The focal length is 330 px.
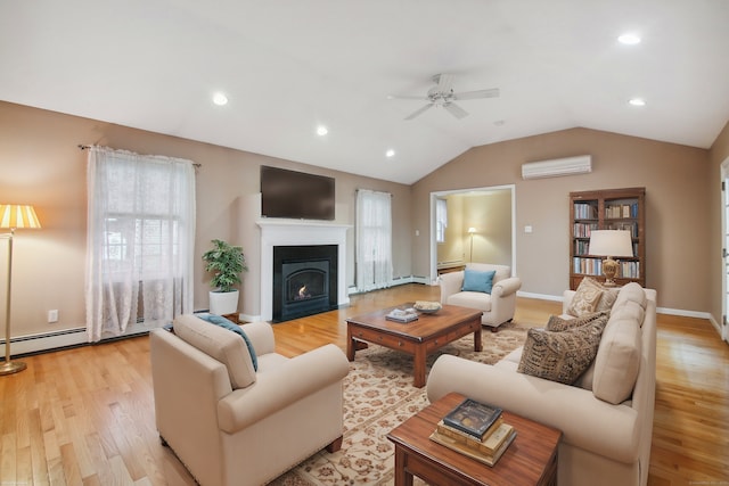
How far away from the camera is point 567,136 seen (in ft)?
19.2

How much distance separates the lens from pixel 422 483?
5.57 feet

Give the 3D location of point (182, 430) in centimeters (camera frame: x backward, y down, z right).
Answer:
(-171, 98, -95)

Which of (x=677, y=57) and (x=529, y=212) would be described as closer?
(x=677, y=57)

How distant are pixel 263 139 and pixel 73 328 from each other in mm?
3309

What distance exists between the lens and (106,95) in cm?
344

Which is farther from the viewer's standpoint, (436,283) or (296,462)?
(436,283)

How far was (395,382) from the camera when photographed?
9.13 feet

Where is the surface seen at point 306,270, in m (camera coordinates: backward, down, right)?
(-5.25, 0.44, -0.92)

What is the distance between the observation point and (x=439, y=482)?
118 cm

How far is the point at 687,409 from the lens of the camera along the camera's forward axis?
7.81ft

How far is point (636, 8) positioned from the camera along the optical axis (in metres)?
2.16

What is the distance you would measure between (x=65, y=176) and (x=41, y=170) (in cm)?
19

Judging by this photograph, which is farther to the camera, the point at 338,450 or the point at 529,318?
the point at 529,318

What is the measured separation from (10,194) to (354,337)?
377cm

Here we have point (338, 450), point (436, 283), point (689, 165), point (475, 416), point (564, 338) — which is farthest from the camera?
point (436, 283)

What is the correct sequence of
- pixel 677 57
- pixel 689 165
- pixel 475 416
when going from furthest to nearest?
pixel 689 165, pixel 677 57, pixel 475 416

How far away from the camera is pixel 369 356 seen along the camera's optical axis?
3.38 metres

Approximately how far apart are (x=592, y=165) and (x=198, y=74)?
6081 mm

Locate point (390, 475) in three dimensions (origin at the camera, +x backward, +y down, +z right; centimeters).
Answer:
(-172, 122, 13)

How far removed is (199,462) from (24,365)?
288 centimetres

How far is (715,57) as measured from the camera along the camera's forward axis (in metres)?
2.47

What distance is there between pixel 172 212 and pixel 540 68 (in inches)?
188
